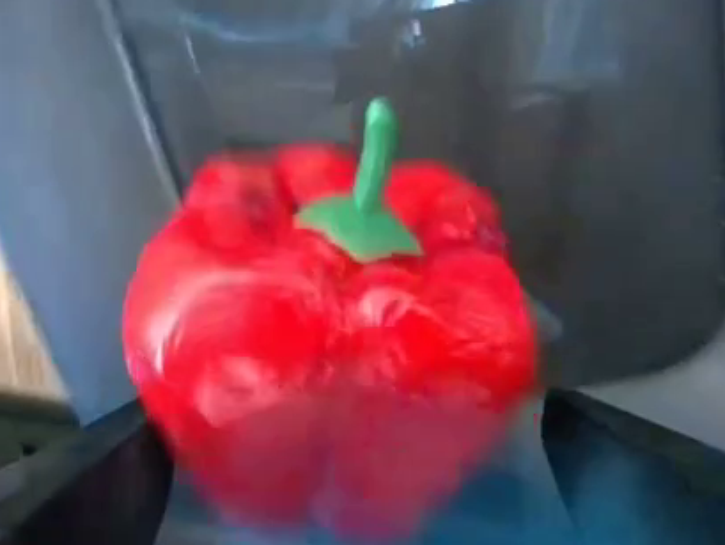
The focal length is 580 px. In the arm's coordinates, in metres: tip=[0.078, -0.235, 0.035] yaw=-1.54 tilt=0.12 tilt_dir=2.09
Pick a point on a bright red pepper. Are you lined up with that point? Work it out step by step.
Bright red pepper: at (332, 350)
Where the gripper would land: (364, 413)
Offset right in the image ~ -0.004 m
Offset up in the image ~ 0.023 m
Image right, in the arm's axes = (cos(yaw), sin(yaw)) = (cos(-1.54), sin(-1.54)) = (0.031, -1.000)
Image up, in the arm's axes = (-sin(yaw), cos(yaw)) = (1.000, 0.031)
Move = offset right * image right + offset up * image up = -0.004 * (0.031, -1.000) + 0.023 * (1.000, 0.031) = (0.023, 0.005) m
New position = tip + move = (0.078, -0.235) + (0.023, 0.005) = (0.101, -0.230) m
Length of the move = sqrt(0.023**2 + 0.005**2) = 0.024 m
Lined up (within 0.02 m)? 0.024 >= 0.02, so no
